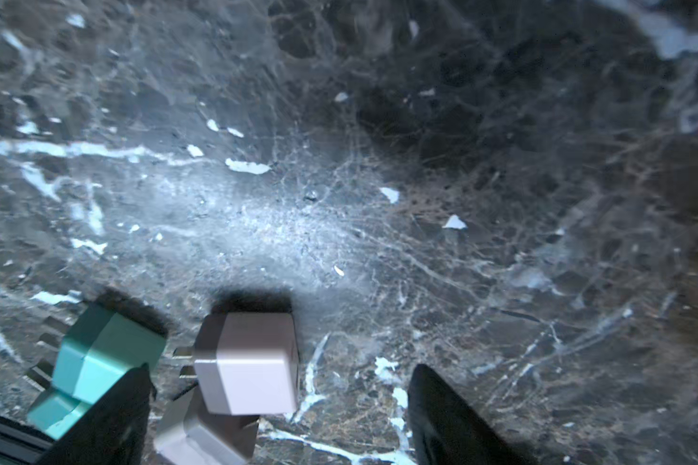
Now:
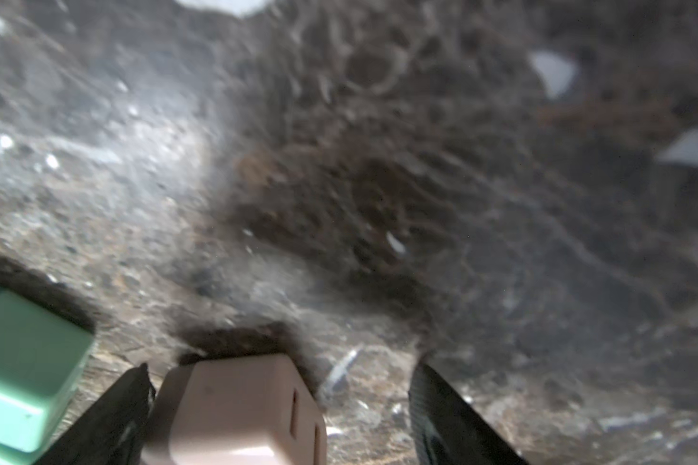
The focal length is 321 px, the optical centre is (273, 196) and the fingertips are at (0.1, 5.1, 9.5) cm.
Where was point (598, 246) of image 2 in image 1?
[434, 267]
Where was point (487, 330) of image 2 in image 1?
[395, 316]
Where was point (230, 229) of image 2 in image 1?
[253, 267]
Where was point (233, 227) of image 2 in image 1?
[254, 266]
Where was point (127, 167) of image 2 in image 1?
[199, 238]
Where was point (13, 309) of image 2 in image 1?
[122, 323]
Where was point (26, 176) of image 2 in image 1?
[143, 244]
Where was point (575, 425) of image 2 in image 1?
[459, 375]
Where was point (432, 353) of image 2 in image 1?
[369, 333]
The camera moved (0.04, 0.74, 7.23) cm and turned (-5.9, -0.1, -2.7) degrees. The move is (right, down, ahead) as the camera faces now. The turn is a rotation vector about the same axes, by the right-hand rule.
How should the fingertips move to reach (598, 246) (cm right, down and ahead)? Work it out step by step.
Match in image 1: (434, 267)
Lens distortion: small
Without the rotation = (434, 267) rotated by (5.9, 0.1, 2.7) degrees = (429, 240)
Parallax in x = 429 - 598 = -169 px
Pixels from centre = 429 - 273 = 156 px
Depth = (focal length * move right - pixels from centre * move ahead) / parallax = (321 * 0.04 - 156 * 7.23) / (-169) = (12.84 - 1127.88) / (-169) = -1115.04 / (-169) = 6.6 cm
Right of the camera = (x - centre x) * depth / focal length = (598 - 273) * 6.6 / 321 = 6.7 cm
Down from the camera = (y - centre y) * depth / focal length = (246 - 196) * 6.6 / 321 = 1.0 cm
Offset = (right, down, depth) - fingertips = (6.7, 1.0, 6.6) - (0.1, 5.1, 9.5) = (6.6, -4.1, -2.9) cm
Between the fingers? no
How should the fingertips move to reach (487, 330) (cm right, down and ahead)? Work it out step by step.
Match in image 1: (395, 316)
Lens distortion: small
Without the rotation = (395, 316) rotated by (5.9, 0.1, 2.7) degrees = (387, 285)
Parallax in x = 387 - 487 = -100 px
Pixels from centre = 387 - 273 = 114 px
Depth = (focal length * move right - pixels from centre * move ahead) / parallax = (321 * 0.04 - 114 * 7.23) / (-100) = (12.84 - 824.22) / (-100) = -811.38 / (-100) = 8.1 cm
Right of the camera ≈ 5.4 cm
Down from the camera ≈ 3.2 cm
Offset = (right, down, depth) - fingertips = (5.4, 3.2, 8.1) - (0.1, 5.1, 9.5) = (5.3, -1.9, -1.4) cm
Between the fingers? no
